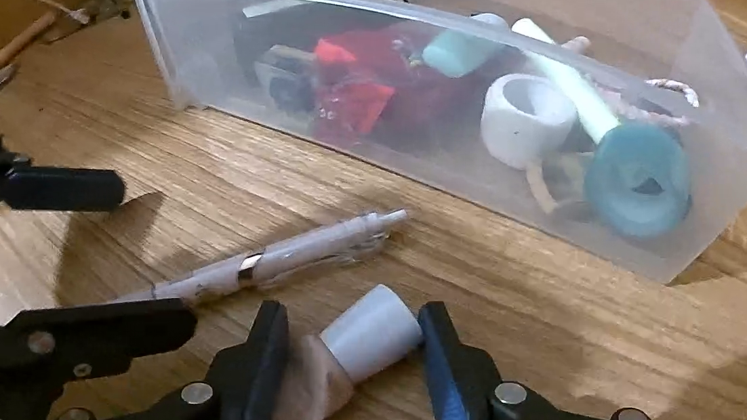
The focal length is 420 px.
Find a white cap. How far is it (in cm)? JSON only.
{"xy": [377, 331], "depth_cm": 11.0}
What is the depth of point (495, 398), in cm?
7.5
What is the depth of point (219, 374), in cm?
8.3
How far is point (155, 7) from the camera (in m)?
0.16
